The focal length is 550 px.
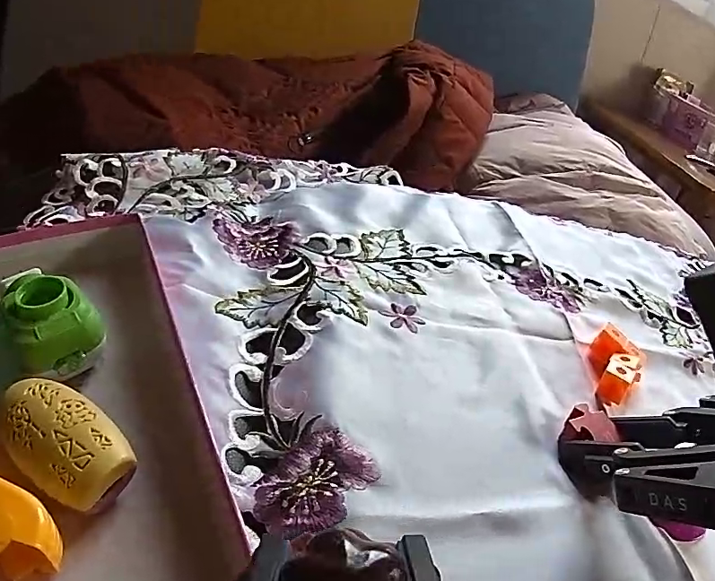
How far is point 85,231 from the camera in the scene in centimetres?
32.4

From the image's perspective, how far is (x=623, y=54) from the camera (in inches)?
51.71

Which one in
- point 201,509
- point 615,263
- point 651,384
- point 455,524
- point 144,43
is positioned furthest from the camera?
point 144,43

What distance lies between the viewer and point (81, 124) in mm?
660

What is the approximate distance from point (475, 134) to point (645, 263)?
32.0cm

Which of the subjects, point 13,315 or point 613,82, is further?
point 613,82

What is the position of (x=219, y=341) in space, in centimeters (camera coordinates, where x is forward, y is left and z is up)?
(30.1, 7.7, -2.7)

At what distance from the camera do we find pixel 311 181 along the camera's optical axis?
1.645 ft

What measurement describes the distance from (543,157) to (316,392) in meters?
0.605

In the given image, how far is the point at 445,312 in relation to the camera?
37.2 centimetres

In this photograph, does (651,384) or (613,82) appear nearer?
(651,384)

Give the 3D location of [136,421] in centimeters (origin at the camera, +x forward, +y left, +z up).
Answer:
(23.8, 10.4, -5.9)

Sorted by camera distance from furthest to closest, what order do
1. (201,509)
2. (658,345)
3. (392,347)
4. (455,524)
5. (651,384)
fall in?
1. (658,345)
2. (651,384)
3. (392,347)
4. (455,524)
5. (201,509)

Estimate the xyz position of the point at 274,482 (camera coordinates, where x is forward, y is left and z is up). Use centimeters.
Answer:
(23.6, 3.8, -8.6)

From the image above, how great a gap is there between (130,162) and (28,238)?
0.138m

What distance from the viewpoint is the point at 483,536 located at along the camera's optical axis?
227mm

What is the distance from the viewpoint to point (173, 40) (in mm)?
874

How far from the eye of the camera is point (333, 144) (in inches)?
28.20

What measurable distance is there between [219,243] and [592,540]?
303 millimetres

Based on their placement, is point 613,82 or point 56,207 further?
point 613,82

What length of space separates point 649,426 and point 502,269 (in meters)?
0.198

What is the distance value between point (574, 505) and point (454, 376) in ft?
0.339

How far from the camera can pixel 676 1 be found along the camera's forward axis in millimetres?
1241
